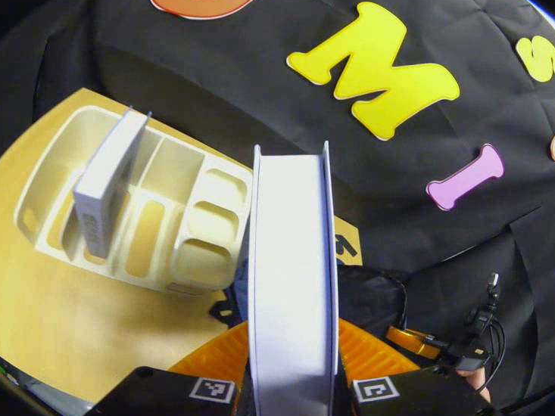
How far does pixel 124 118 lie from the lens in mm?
261

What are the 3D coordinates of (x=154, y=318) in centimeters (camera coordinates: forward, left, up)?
(35.5, 22.7, -21.9)

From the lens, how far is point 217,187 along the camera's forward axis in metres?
0.403

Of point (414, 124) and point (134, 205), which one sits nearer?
point (134, 205)

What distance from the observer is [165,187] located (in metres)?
0.451

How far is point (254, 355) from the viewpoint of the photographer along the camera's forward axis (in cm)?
8.8

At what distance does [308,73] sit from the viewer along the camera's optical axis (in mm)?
461

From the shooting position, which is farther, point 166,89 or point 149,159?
point 166,89

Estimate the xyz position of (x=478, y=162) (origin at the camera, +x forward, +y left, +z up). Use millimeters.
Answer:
(532, -598, 168)

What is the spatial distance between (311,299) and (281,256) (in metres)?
0.027

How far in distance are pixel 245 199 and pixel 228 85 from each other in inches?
12.70

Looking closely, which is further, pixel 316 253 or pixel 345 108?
pixel 345 108

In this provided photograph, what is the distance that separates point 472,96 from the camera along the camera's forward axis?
40.8cm

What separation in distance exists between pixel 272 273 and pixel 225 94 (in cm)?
54.6

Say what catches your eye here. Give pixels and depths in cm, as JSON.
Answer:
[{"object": "white bookshelf", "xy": [192, 232], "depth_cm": 35.0}, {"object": "book", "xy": [292, 281], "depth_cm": 10.4}]

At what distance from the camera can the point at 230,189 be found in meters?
0.419

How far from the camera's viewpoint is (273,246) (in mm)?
112

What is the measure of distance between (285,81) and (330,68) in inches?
4.22
